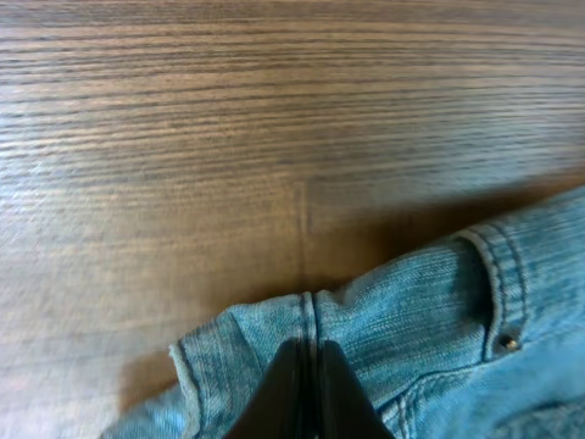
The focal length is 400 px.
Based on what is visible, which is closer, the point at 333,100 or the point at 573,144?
the point at 333,100

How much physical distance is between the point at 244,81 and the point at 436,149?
6.8 cm

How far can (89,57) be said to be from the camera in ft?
0.355

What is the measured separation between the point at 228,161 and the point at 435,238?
77mm

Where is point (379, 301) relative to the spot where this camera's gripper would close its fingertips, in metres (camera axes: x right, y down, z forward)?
(0.021, -0.010, 0.019)

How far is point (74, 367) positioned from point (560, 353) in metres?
0.167

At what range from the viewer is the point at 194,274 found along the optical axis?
122mm

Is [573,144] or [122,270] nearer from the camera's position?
[122,270]

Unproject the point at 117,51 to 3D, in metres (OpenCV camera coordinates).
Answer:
(-0.047, -0.045, 0.109)

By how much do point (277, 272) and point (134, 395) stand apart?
0.189ft

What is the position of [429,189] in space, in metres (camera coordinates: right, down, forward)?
(0.048, -0.010, 0.135)

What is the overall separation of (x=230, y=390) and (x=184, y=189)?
0.058 meters

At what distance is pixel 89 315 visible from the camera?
4.62 inches

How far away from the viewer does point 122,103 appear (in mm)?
111

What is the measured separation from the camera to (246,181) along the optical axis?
122mm

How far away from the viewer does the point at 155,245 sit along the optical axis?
11.9 centimetres

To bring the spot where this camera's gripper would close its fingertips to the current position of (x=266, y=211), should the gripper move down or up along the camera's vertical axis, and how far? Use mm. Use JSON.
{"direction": "up", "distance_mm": 37}

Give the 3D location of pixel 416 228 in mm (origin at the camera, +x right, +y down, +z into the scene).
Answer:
(43, 3, 136)

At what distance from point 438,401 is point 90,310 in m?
0.115

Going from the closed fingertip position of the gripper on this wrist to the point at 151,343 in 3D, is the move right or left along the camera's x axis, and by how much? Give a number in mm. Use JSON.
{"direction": "left", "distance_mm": 47}

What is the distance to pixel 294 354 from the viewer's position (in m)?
0.084

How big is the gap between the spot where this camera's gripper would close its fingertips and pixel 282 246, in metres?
0.041

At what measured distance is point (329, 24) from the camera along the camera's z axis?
120mm

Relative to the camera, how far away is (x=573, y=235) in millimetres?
125
